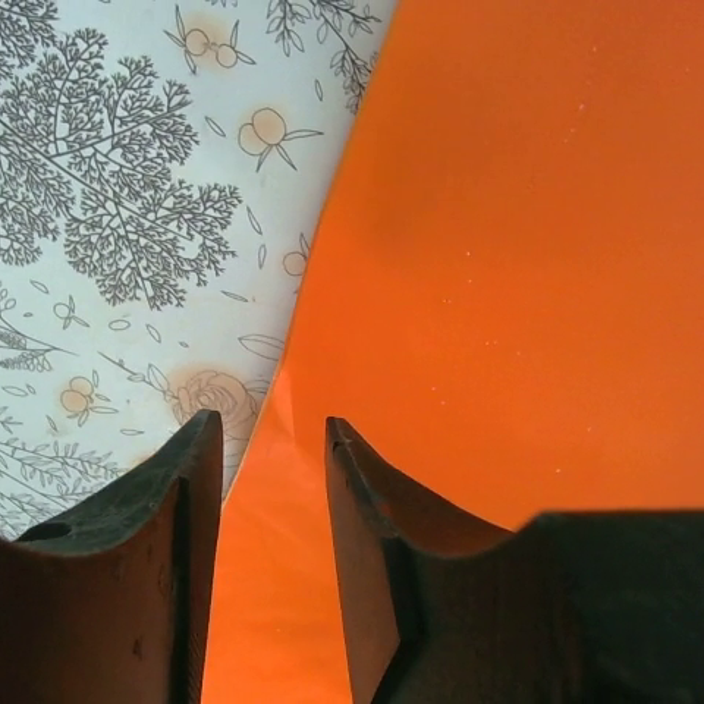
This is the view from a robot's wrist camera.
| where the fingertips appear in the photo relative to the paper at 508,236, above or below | below |
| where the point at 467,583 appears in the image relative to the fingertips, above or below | below |
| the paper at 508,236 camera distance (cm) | 19.5 |
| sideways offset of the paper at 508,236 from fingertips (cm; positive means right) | 8.0 |
